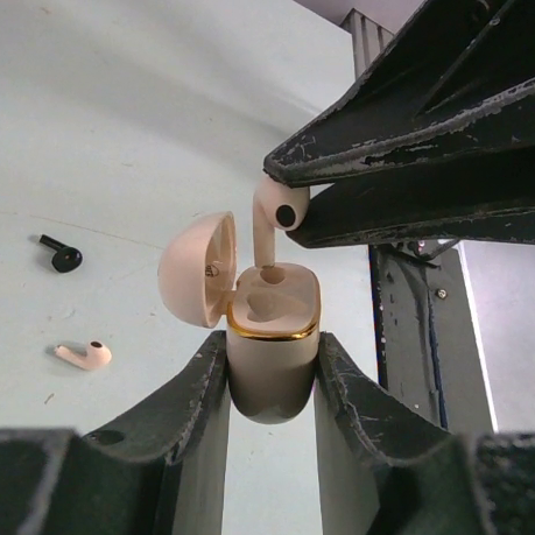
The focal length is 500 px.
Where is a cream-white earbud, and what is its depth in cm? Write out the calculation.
Position in the image: (94, 360)
Edge pixels: (64, 359), (111, 353)
Size in the image = √((111 - 64)² + (359 - 353)²) = 47 px
Physical size ≈ 2.8 cm
Distance from the camera = focal length × physical size / size in the image = 500 × 2.8 / 47 = 29.8 cm
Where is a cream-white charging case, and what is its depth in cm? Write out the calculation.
Position in the image: (269, 308)
Edge pixels: (193, 224), (310, 391)
Size in the image = √((310 - 193)² + (391 - 224)²) = 204 px
Physical size ≈ 5.0 cm
Distance from the camera = focal length × physical size / size in the image = 500 × 5.0 / 204 = 12.3 cm
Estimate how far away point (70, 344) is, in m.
0.304
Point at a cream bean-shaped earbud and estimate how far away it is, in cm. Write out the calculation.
Position in the image: (280, 203)
Edge pixels: (263, 267), (285, 185)
Size in the image = √((285 - 263)² + (267 - 185)²) = 85 px
Physical size ≈ 2.2 cm
Distance from the camera = focal length × physical size / size in the image = 500 × 2.2 / 85 = 12.9 cm
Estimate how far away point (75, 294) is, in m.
0.320
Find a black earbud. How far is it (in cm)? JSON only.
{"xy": [67, 259], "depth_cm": 31.9}
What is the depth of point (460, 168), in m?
0.125
